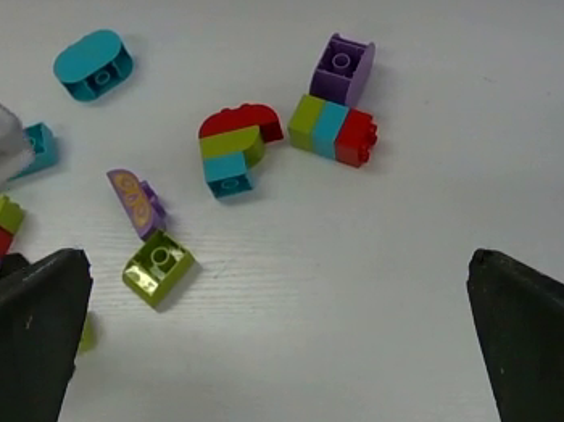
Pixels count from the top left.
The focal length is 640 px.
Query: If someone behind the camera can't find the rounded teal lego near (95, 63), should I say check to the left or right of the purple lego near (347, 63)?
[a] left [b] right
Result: [a] left
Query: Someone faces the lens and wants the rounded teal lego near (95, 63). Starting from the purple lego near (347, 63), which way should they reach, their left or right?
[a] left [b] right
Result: [b] right
